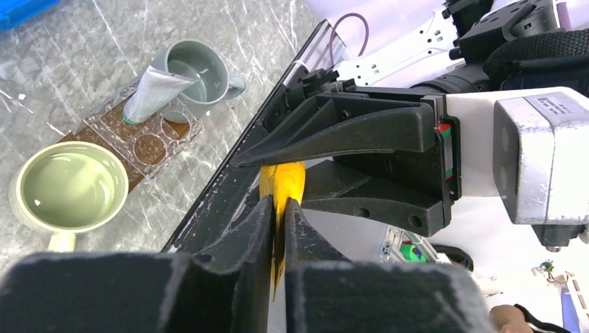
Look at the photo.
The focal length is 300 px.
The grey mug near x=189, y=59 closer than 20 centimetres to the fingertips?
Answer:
nope
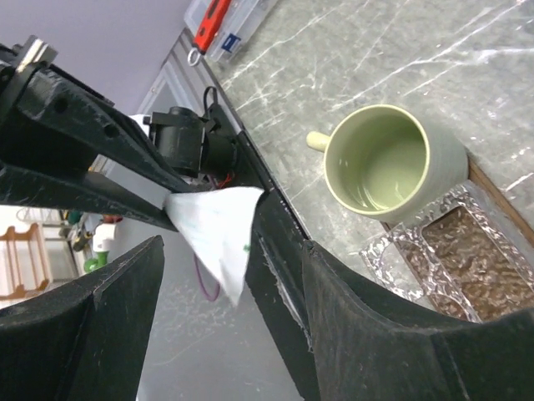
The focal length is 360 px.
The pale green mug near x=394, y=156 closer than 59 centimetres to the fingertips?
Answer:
yep
